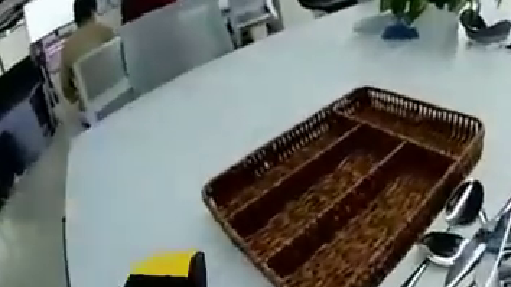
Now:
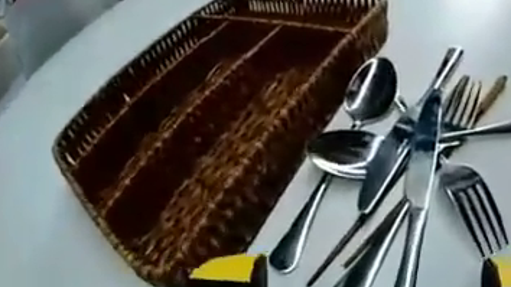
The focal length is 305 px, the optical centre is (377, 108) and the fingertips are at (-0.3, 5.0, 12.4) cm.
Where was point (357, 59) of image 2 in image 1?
[458, 179]
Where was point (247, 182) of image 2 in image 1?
[380, 260]
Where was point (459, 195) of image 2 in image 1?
[507, 286]
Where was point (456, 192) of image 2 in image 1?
[506, 284]
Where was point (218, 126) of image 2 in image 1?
[352, 211]
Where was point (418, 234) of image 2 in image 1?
out of view
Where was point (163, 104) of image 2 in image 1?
[304, 181]
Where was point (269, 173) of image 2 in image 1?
[392, 254]
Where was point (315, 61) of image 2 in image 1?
[427, 174]
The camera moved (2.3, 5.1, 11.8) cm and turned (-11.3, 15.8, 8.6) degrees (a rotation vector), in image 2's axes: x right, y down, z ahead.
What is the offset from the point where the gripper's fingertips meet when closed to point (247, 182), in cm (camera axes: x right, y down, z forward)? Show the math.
In image 1: (380, 260)
Lens distortion: too large to triangulate
Estimated depth: about 16.9 cm
Right of the camera: about -7.9 cm
Down from the camera: about 4.5 cm
From the fingertips = (right, down, depth) - fingertips = (-7.9, 4.5, 16.9) - (-0.3, 5.0, 12.4) = (-7.6, -0.5, 4.5) cm
Between the fingers? no
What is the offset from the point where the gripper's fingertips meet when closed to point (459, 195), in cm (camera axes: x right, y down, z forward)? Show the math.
In image 1: (507, 286)
Lens distortion: too large to triangulate
Estimated depth: about 18.4 cm
Right of the camera: about 5.3 cm
Down from the camera: about 5.5 cm
From the fingertips = (right, down, depth) - fingertips = (5.3, 5.5, 18.4) - (-0.3, 5.0, 12.4) = (5.6, 0.5, 6.0) cm
Between the fingers? no
